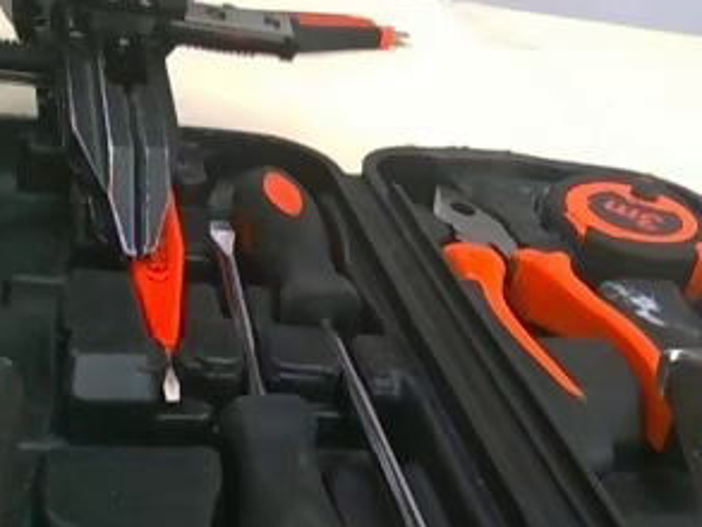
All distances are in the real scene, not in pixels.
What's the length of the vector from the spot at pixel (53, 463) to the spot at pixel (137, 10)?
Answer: approx 14.7 centimetres
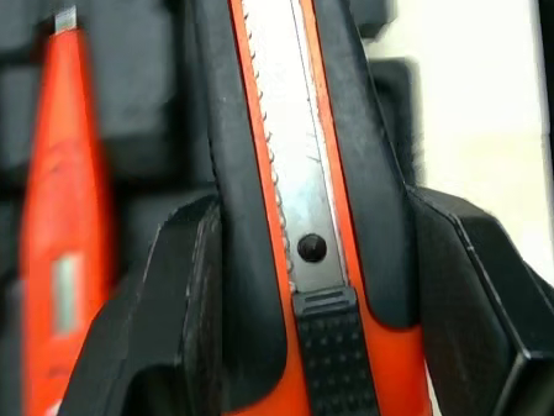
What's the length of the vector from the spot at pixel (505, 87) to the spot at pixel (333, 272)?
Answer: approx 10.2 centimetres
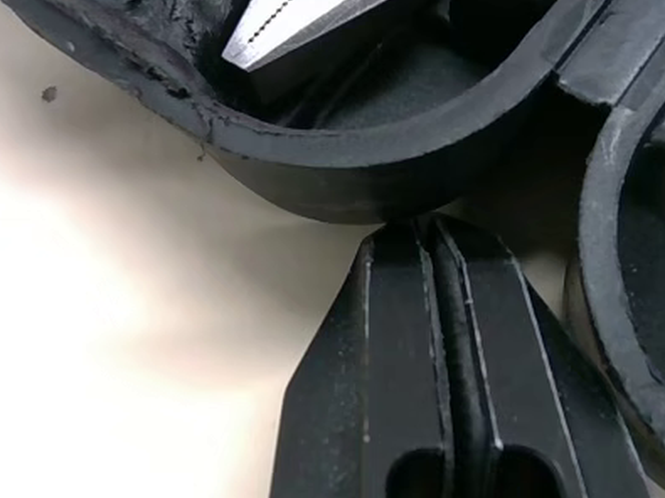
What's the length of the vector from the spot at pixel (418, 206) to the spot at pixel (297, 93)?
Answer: approx 2.6 centimetres
